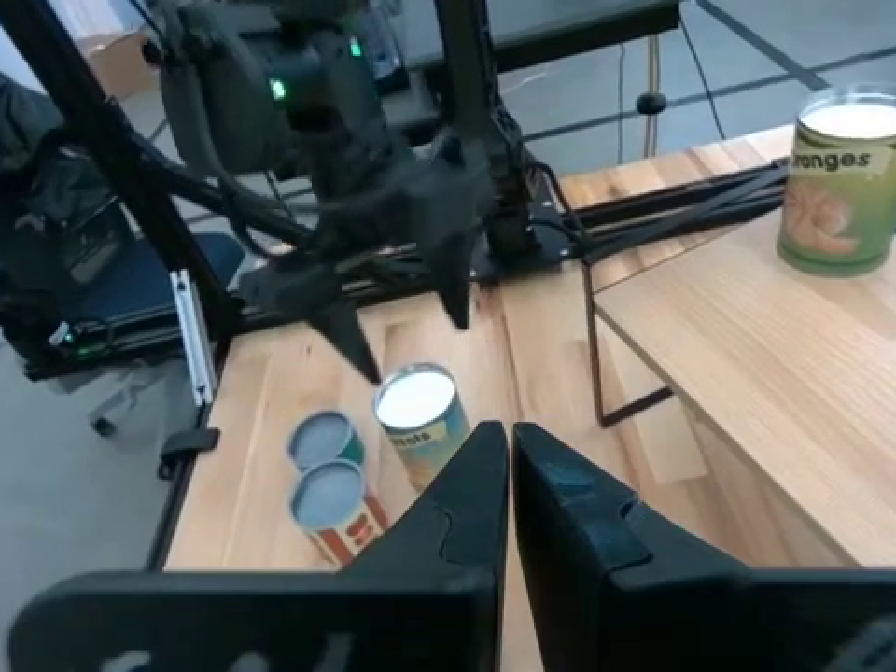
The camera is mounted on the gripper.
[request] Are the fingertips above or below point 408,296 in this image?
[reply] below
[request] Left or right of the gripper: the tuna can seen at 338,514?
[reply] left
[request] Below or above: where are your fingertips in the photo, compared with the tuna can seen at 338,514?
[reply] above
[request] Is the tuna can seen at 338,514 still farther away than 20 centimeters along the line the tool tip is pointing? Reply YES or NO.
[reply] YES
